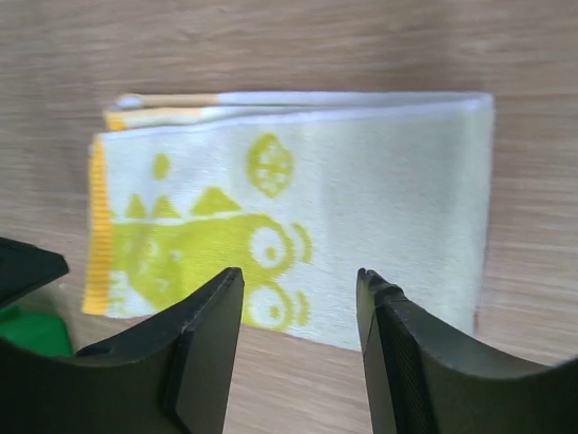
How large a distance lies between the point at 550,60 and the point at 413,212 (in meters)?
0.09

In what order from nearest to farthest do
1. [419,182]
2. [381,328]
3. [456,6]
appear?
[381,328], [456,6], [419,182]

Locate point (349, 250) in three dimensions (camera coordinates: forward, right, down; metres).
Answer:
(0.219, 0.032, 0.018)

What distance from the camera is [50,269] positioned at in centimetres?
25.3

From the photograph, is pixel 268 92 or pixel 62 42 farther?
pixel 62 42

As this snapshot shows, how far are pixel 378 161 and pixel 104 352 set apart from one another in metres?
0.16

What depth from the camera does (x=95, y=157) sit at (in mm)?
275

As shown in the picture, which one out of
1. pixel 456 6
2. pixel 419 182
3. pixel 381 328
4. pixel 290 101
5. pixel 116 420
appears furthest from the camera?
pixel 290 101

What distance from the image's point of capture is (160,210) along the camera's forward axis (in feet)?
0.86

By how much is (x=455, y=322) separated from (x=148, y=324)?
6.63 inches

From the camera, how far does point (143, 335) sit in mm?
84

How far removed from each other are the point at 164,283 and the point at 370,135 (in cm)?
16.2

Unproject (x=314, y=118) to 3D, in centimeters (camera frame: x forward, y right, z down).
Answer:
(21.7, 1.4, -5.1)

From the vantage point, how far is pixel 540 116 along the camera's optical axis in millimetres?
169

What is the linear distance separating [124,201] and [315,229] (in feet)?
0.43

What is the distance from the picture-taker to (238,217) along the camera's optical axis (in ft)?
0.79

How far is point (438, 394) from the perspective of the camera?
5.8 cm

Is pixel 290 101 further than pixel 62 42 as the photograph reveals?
No

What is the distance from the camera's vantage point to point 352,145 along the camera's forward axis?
211mm

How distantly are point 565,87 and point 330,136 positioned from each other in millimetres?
105

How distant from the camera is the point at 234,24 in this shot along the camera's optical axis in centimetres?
22.5

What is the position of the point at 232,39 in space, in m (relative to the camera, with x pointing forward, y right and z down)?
(0.228, -0.031, -0.096)
